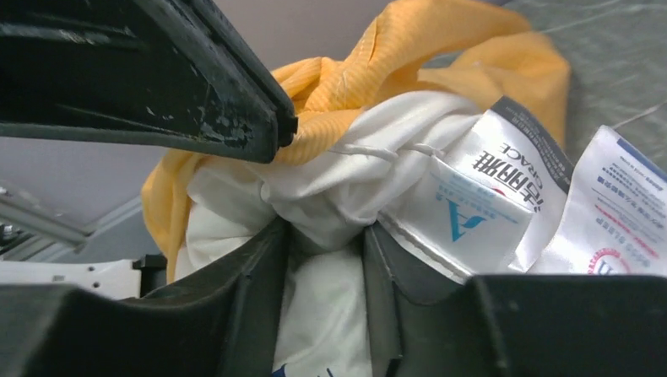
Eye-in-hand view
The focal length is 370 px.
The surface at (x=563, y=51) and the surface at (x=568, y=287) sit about 59.3 centimeters from each other.
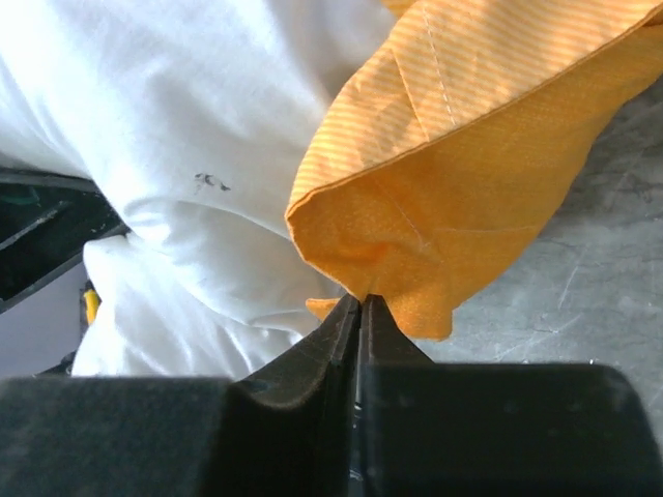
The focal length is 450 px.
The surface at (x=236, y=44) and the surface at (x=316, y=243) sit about 6.2 centimeters from each other.
